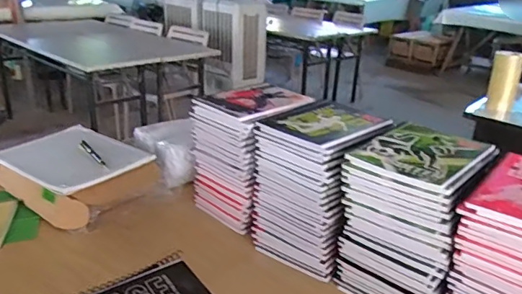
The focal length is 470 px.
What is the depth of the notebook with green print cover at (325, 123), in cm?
80.3
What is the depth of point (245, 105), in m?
0.903
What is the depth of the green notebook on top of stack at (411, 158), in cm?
70.3
